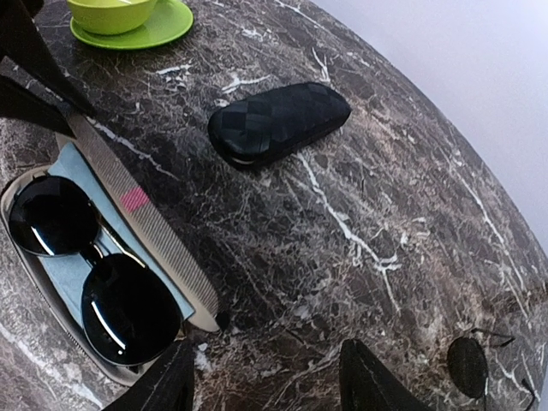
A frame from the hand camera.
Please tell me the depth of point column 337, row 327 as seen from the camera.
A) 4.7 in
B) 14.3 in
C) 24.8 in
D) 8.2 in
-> D
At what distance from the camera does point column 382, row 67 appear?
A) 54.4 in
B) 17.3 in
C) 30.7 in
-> B
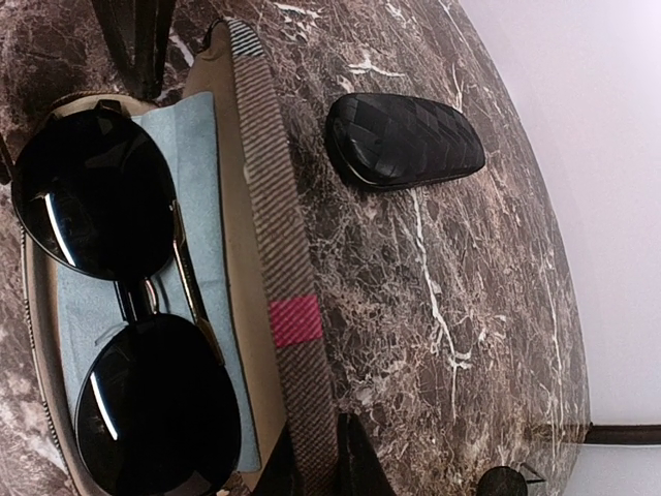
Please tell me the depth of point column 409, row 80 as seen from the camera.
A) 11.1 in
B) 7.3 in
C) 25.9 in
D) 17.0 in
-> A
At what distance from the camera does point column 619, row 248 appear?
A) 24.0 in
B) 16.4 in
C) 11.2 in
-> B
